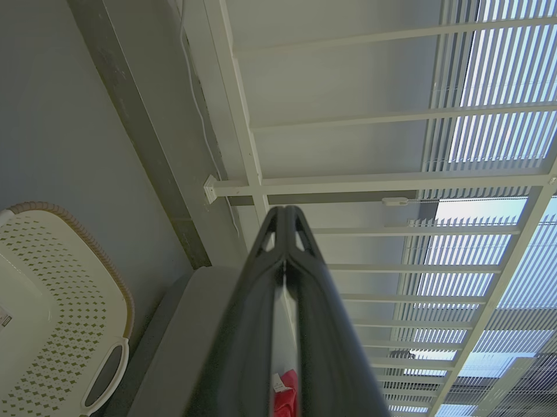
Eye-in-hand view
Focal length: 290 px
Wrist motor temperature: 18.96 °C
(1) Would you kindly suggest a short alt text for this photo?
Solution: A tilted indoor view past a dark gripper, with a pale perforated basket and a white-barred frame near window blinds.
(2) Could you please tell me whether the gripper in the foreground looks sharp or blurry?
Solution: The dark gripper in the foreground looks blurry.
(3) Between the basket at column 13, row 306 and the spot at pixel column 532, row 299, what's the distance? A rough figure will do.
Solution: approx. 1724 mm
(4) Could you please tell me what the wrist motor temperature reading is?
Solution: The wrist motor temperature reading is 18.96 °C.
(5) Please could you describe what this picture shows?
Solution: It shows a tilted view of a room, with a dark gripper in the middle, a pale basket with holes at the lower left, a bit of red material at the bottom, and white bars in front of blinds on the right.
